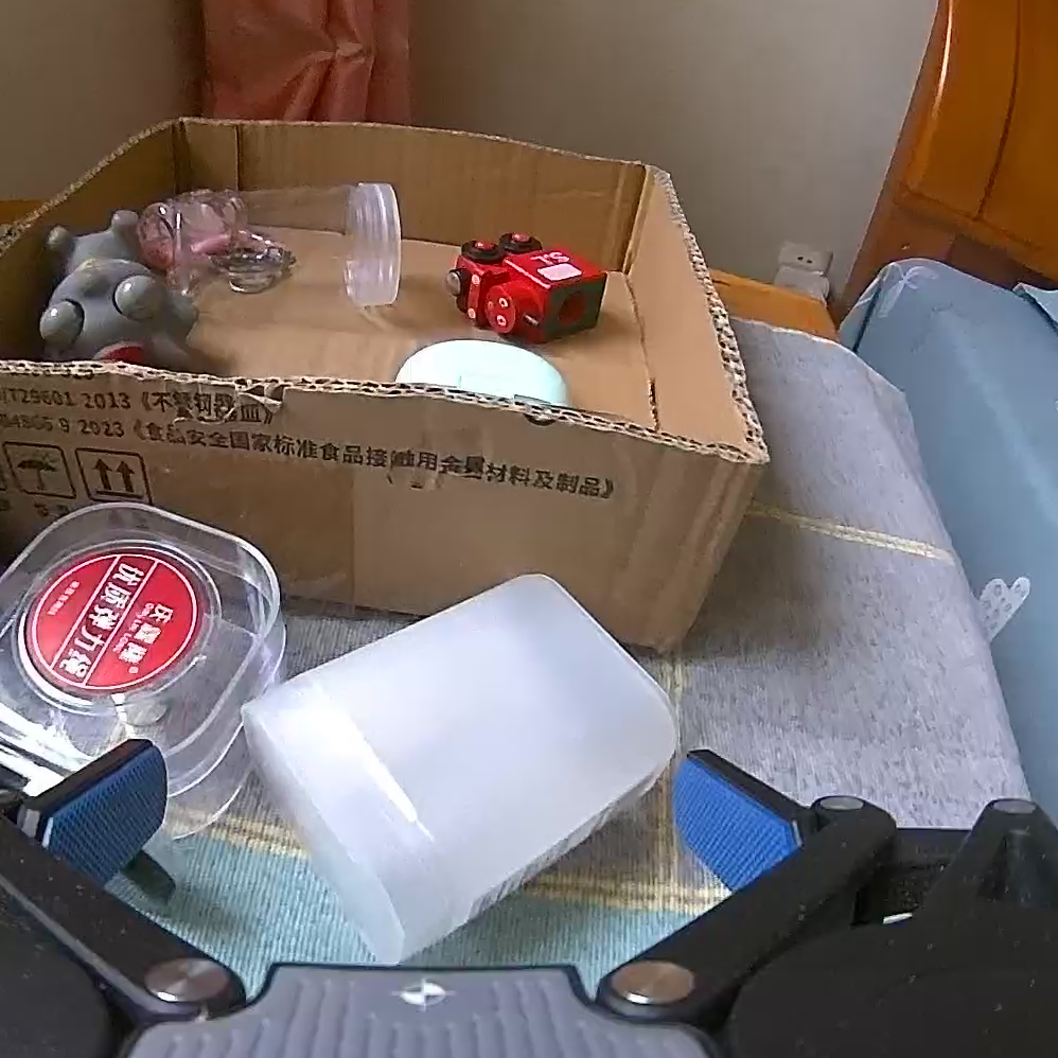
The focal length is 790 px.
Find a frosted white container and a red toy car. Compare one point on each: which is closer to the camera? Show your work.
Frosted white container: pixel (460, 755), depth ≈ 15.9 cm
Red toy car: pixel (530, 292), depth ≈ 30.4 cm
Comparison: 15.9 < 30.4
Closer: frosted white container
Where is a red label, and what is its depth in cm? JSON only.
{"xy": [121, 622], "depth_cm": 17.8}
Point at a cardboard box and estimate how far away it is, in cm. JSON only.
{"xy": [450, 490], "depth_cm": 19.1}
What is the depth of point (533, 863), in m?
0.160
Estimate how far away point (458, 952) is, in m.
0.170
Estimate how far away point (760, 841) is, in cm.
9.8
